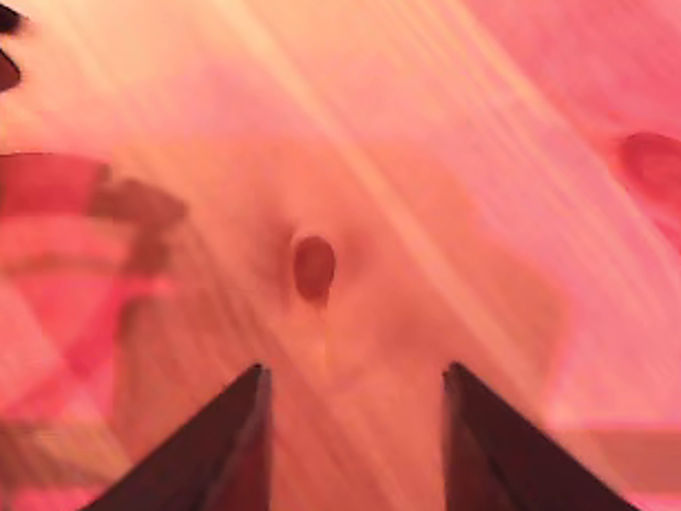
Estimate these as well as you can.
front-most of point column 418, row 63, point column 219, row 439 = Point column 219, row 439.
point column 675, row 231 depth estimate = 25.1 cm.
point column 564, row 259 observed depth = 25.2 cm.
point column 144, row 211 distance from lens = 26.2 cm.
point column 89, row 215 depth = 26.3 cm.
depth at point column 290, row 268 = 25.7 cm.
